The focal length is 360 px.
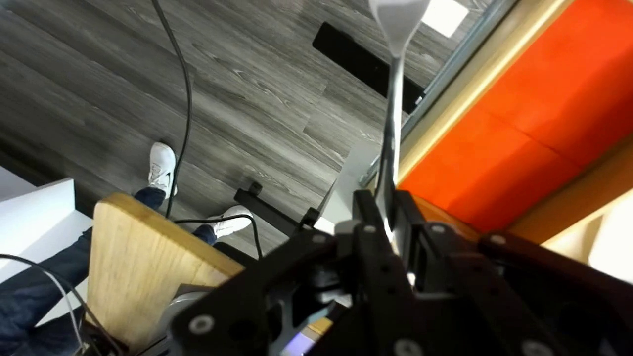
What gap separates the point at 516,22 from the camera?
24.7 centimetres

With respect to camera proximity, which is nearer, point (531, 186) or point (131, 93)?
point (531, 186)

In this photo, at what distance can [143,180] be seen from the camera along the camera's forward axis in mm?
1787

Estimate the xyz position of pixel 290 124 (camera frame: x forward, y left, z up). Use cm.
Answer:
(134.8, 10.5, 20.4)

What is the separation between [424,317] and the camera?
78 mm

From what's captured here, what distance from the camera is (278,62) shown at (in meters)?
1.222

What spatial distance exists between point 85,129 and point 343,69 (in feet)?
4.262

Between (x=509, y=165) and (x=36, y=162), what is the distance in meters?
2.362

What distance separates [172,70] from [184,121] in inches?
8.47

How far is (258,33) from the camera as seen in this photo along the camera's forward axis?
1.182m

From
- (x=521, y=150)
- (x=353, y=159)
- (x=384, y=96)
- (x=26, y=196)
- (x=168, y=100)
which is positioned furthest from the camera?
(x=26, y=196)

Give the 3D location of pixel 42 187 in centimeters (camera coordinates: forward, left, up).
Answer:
(172.5, 131.1, -3.8)

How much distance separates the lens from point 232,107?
137.8 cm

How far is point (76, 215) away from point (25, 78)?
0.748m

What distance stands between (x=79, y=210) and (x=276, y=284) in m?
2.453

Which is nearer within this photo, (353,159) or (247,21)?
(353,159)

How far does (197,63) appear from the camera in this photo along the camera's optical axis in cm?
131.3

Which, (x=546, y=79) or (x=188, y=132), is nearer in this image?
(x=546, y=79)

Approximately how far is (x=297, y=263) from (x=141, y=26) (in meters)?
1.469

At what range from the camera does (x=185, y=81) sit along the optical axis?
1380 millimetres

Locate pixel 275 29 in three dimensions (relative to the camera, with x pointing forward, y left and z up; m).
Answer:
(1.159, 0.138, 0.477)

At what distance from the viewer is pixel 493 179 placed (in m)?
0.382

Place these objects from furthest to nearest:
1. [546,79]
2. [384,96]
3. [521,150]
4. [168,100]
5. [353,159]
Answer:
[168,100], [384,96], [353,159], [521,150], [546,79]
